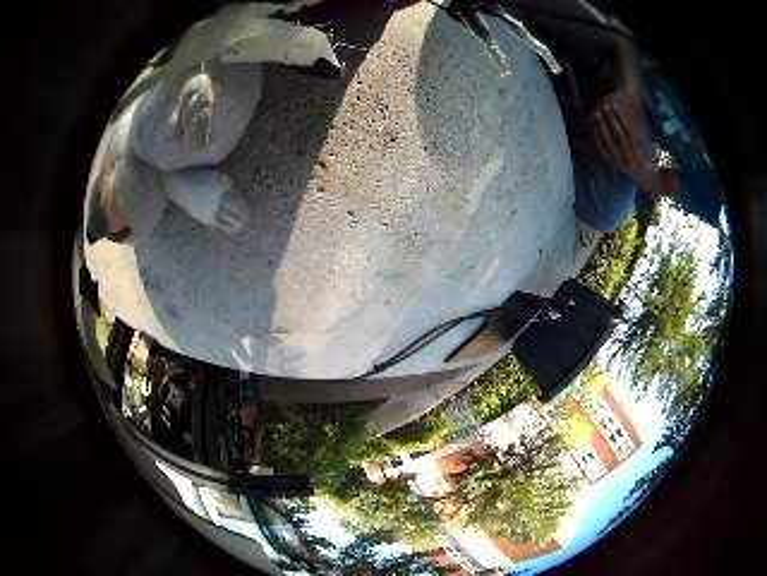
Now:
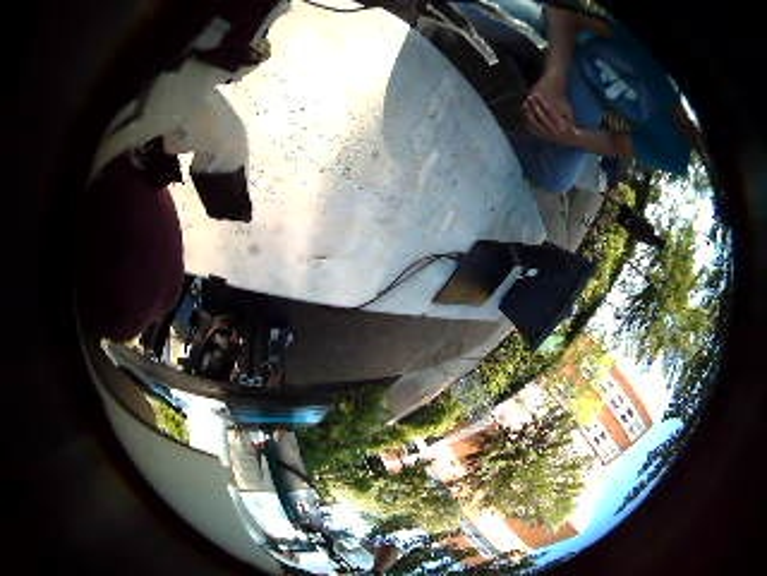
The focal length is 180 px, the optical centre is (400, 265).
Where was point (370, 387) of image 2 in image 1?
[356, 409]
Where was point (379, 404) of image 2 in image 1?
[365, 425]
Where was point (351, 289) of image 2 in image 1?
[334, 365]
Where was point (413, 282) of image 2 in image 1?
[425, 347]
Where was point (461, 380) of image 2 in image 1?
[451, 401]
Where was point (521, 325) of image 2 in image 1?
[534, 372]
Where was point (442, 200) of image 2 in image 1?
[492, 241]
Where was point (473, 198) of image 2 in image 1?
[527, 236]
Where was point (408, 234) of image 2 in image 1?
[433, 294]
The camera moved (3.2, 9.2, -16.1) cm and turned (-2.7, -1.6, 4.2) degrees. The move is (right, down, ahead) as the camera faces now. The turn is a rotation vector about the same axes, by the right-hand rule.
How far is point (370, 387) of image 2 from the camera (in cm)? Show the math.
In image 1: (356, 409)
Lens distortion: too large to triangulate
Depth by eye ~ 194.8 cm
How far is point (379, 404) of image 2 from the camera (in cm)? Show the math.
In image 1: (365, 425)
Lens distortion: too large to triangulate
Depth by eye ~ 177.8 cm
